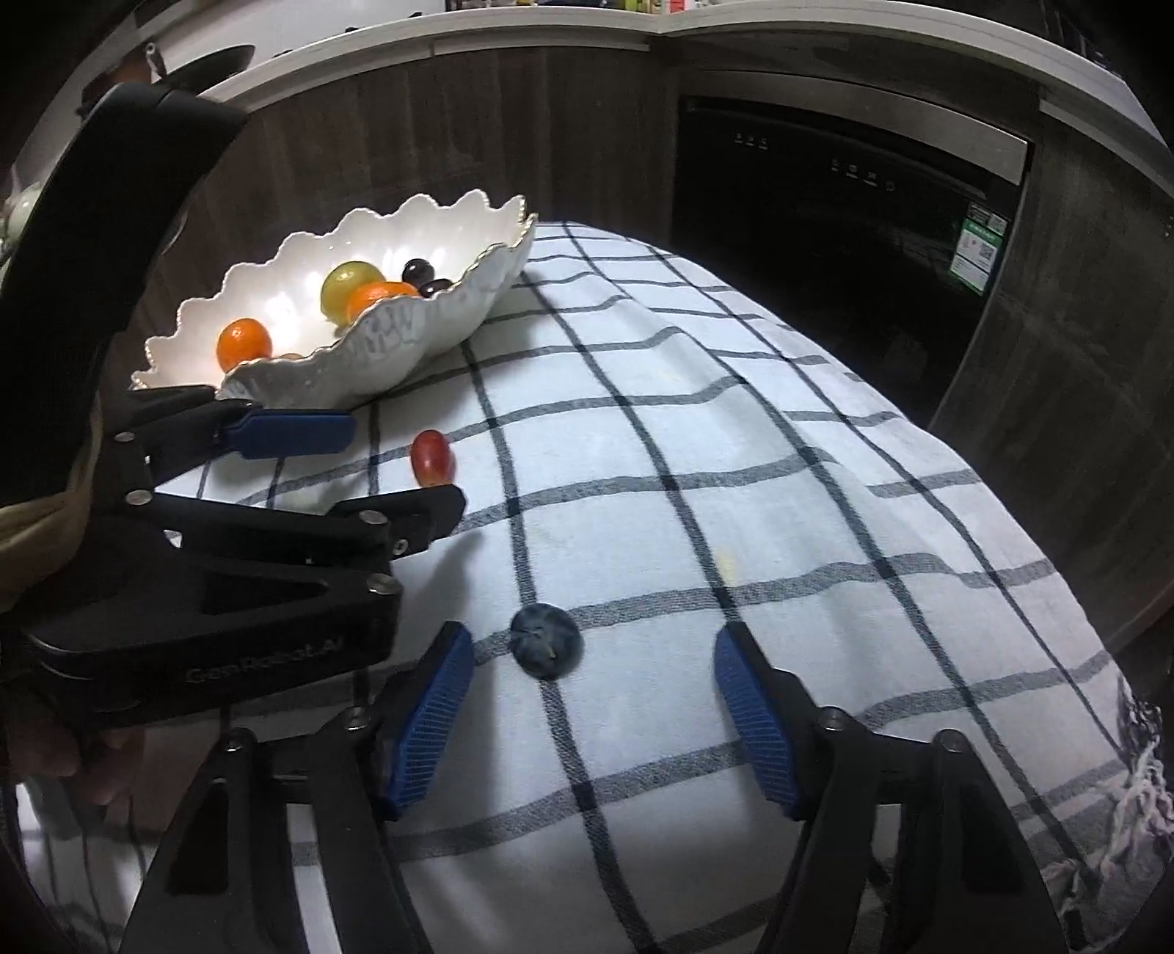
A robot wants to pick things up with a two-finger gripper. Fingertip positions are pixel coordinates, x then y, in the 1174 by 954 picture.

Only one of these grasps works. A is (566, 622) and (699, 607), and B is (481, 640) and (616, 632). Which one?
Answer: B

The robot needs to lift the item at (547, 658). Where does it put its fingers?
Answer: [[478, 665], [616, 623]]

